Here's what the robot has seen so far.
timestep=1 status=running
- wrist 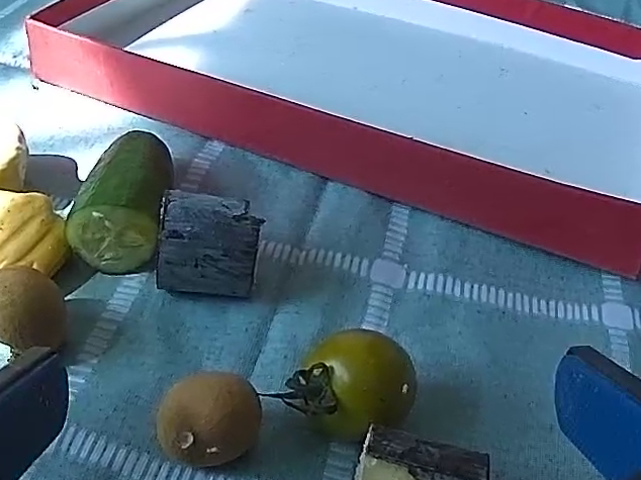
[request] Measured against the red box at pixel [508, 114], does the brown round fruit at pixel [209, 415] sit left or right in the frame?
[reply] Left.
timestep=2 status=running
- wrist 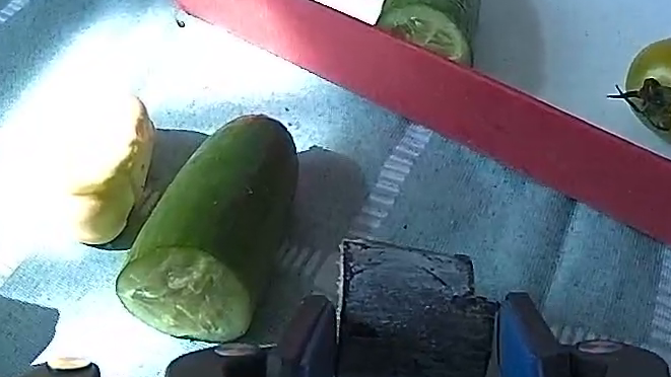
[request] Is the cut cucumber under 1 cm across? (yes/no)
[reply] No.
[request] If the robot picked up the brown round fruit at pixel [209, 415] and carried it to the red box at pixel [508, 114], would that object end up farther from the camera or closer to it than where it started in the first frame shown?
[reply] Farther.
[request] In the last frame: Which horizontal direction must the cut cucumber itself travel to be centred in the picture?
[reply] Right.
